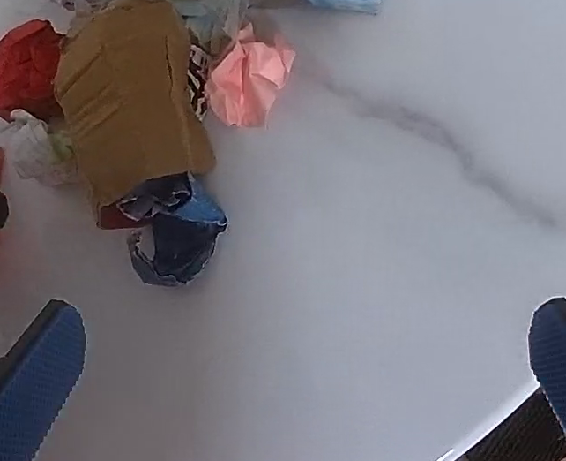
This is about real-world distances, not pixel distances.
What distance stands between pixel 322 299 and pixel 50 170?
0.134m

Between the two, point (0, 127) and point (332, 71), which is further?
point (0, 127)

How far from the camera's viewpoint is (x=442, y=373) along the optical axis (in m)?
0.195

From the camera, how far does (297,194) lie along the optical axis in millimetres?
223

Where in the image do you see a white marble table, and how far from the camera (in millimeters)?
[484, 14], 222 millimeters

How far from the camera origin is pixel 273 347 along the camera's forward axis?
0.212m

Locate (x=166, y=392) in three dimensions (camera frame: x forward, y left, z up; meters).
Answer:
(0.218, 0.048, -0.068)

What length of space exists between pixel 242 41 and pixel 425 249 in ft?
0.373

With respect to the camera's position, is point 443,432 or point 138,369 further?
point 138,369

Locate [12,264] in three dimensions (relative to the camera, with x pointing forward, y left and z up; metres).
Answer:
(0.250, 0.135, -0.020)

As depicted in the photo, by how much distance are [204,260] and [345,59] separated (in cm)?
10.6

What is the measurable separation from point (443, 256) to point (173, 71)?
125 millimetres

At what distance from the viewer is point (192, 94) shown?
8.47 inches

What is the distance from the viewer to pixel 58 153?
22.4cm

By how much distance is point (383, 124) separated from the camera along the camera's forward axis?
22.1 centimetres

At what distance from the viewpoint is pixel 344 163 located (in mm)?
222

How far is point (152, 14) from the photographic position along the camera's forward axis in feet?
0.645

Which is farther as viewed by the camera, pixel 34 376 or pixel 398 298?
pixel 398 298
